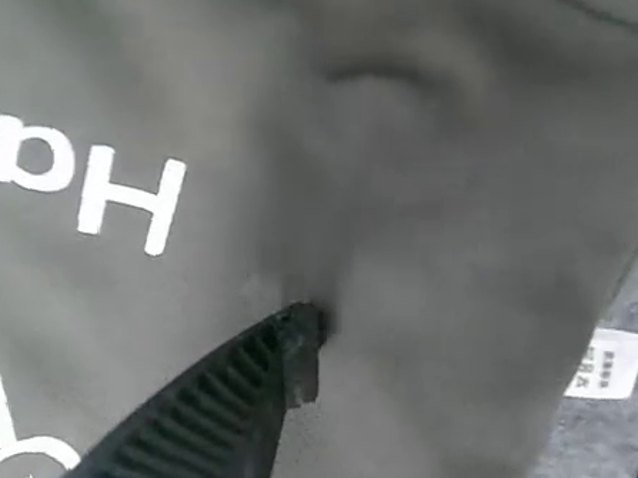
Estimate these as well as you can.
### Judging by the image, how wide do you think the white label is (inches)? Answer in a sentence.
The real width of the white label is roughly 0.5 in.

### Camera-to-white label range (inches)? Answer in a sentence.
The white label sits 5.9 in from the camera.

